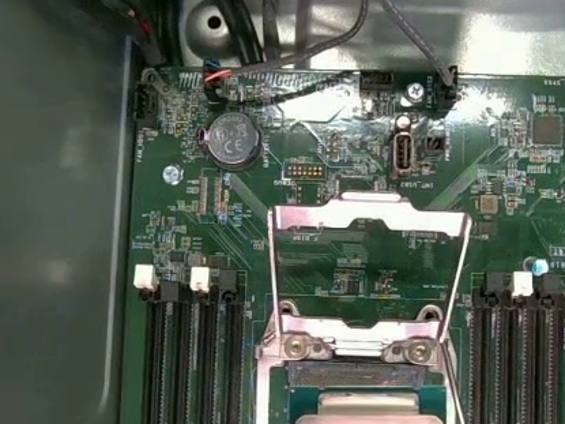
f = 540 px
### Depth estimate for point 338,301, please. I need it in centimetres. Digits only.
20.5

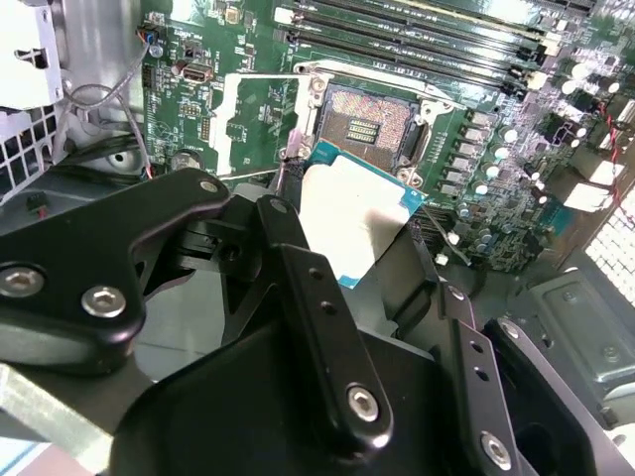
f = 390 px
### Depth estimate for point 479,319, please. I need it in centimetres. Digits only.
27.3

